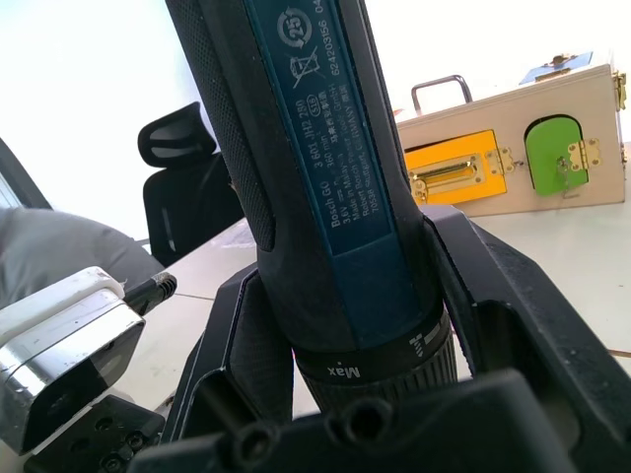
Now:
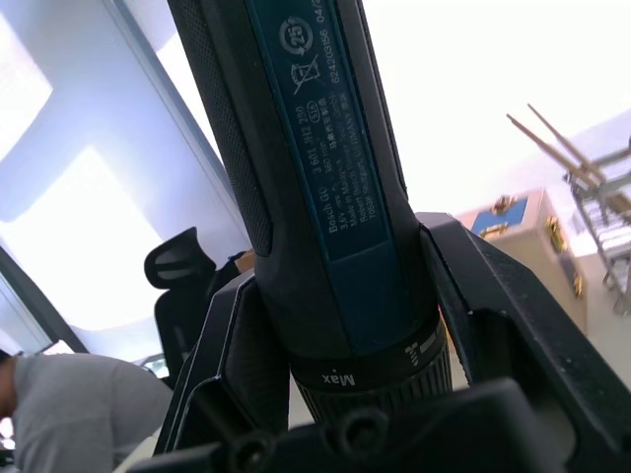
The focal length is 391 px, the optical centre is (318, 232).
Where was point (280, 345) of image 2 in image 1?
on the gripper
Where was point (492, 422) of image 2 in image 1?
on the gripper
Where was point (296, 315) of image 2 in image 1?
on the gripper
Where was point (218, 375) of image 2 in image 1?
on the gripper
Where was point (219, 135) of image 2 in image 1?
on the gripper
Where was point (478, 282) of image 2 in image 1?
on the gripper
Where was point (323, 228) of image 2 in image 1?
moved
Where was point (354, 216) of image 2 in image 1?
moved
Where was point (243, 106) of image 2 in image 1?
on the gripper
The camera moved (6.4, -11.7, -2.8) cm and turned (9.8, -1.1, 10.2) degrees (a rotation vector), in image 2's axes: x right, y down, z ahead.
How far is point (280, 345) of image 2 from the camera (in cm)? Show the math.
Match in image 1: it moves with the camera, so can't triangulate
Depth ≈ 8.2 cm
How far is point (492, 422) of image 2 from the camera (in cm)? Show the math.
Match in image 1: it moves with the camera, so can't triangulate
Depth ≈ 4.2 cm
